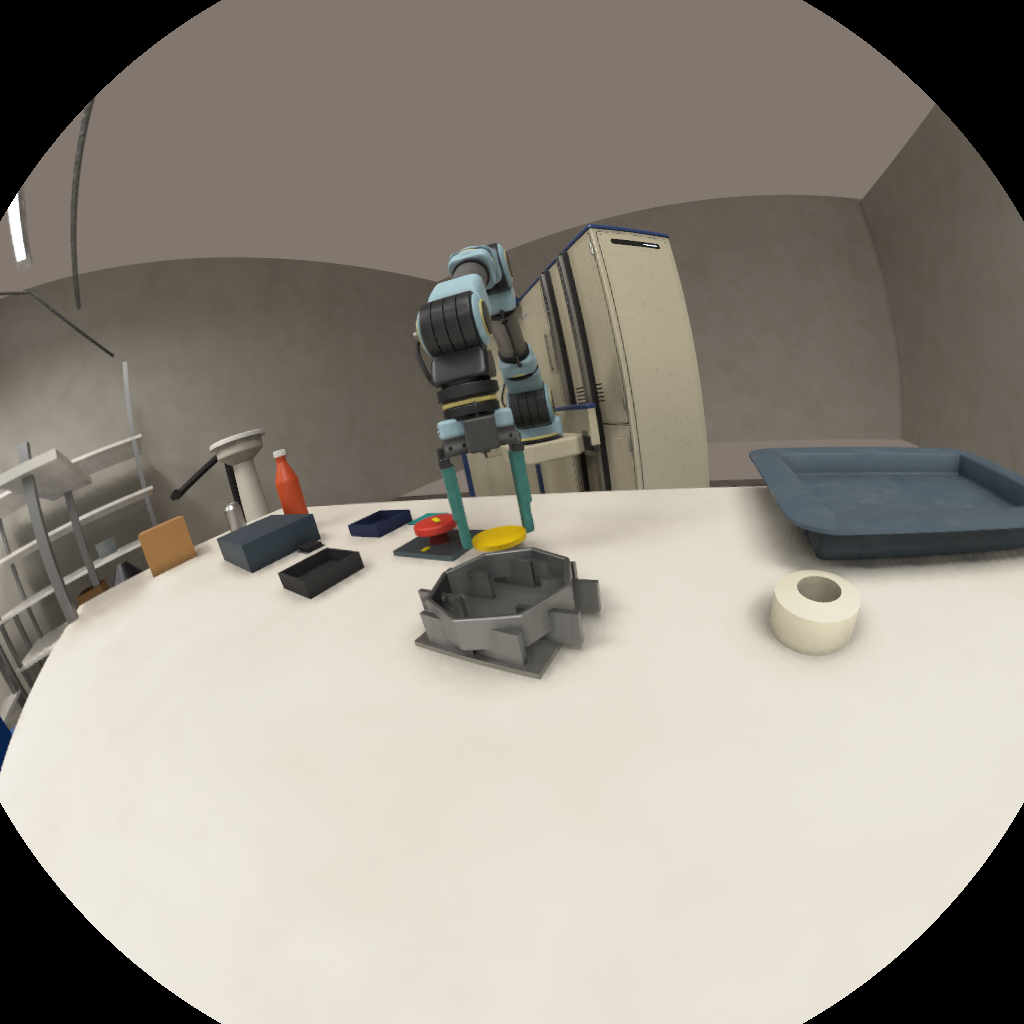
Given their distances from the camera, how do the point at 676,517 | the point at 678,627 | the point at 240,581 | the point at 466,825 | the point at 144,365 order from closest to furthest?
1. the point at 466,825
2. the point at 678,627
3. the point at 676,517
4. the point at 240,581
5. the point at 144,365

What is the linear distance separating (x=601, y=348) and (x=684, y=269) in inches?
225.21

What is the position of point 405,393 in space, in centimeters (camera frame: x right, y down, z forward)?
(-189.6, -210.9, 588.8)

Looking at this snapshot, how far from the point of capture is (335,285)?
440.2 cm

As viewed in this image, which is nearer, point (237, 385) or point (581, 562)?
point (581, 562)

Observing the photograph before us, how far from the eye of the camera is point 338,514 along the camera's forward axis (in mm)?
925

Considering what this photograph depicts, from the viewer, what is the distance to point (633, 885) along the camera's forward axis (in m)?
0.08

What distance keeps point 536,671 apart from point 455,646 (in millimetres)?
72

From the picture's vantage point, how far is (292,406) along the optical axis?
13.342 ft

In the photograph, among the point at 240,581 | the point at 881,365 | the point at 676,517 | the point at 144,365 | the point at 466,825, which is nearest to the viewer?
the point at 466,825

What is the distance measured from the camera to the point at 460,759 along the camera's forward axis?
16.6 cm

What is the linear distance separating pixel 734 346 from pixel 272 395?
689.2 cm

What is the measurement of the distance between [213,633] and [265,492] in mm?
4427

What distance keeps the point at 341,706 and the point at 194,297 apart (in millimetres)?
5295

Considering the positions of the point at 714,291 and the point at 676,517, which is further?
the point at 714,291

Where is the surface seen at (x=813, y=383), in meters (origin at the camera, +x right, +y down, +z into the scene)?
(4.854, -2.069, 3.991)

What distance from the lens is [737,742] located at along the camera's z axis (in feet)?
0.43

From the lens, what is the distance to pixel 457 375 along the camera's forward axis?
34.8 centimetres

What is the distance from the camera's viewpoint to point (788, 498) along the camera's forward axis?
0.951ft

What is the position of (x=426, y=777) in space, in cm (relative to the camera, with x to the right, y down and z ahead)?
(-4.7, 14.7, 15.4)

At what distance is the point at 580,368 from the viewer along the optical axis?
0.88 meters

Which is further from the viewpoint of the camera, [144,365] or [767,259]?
[767,259]

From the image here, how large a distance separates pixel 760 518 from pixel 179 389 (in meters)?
4.97
